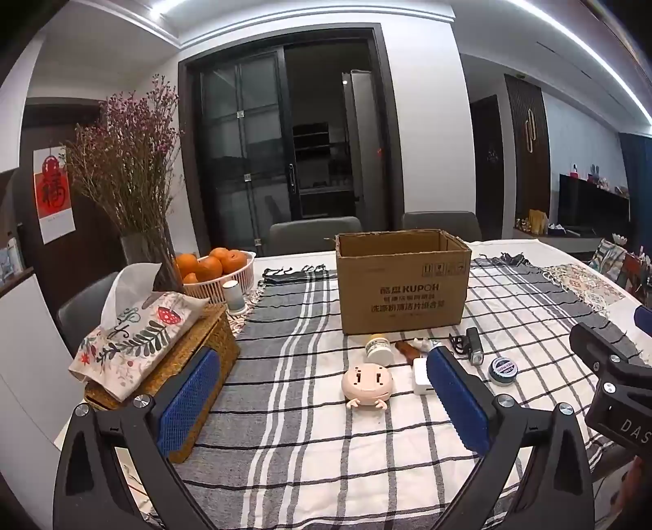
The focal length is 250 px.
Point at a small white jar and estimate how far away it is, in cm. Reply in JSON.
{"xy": [378, 348], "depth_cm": 34.8}
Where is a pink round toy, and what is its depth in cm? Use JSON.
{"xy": [366, 385], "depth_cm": 28.9}
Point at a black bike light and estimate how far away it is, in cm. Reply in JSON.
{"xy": [474, 350], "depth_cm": 32.0}
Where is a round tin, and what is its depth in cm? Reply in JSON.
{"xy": [502, 370], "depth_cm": 27.8}
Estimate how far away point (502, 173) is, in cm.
239.7
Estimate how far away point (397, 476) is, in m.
0.195
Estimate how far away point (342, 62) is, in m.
2.568
